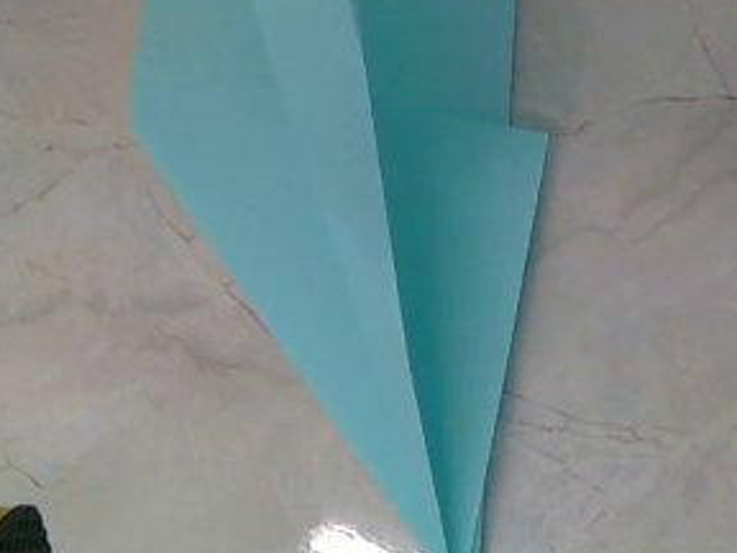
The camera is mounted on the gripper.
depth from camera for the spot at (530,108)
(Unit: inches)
7 inches

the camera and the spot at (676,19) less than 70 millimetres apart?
no

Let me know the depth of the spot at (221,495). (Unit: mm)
225 millimetres

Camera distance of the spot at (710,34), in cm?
17 centimetres

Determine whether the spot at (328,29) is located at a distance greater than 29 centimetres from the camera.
no

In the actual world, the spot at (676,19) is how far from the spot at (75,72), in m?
0.15 metres

